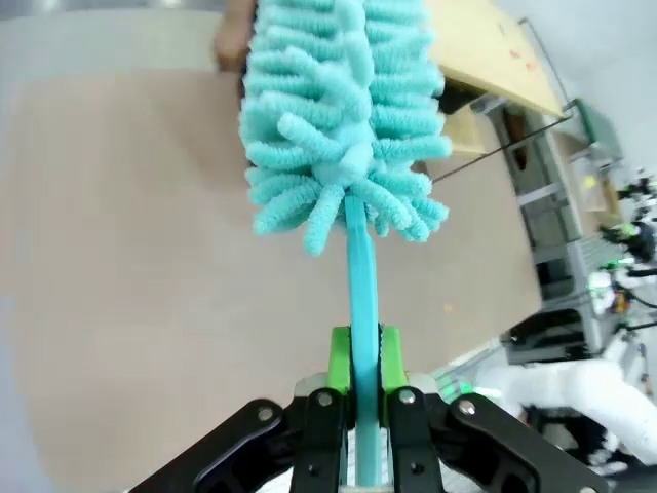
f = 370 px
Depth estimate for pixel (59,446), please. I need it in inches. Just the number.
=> 13.6
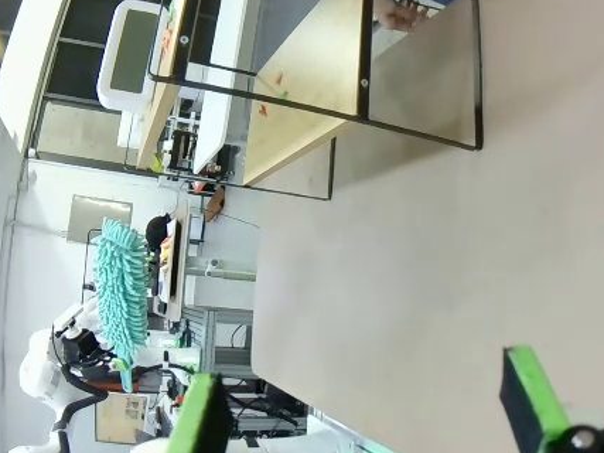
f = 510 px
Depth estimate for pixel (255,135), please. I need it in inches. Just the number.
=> 31.9
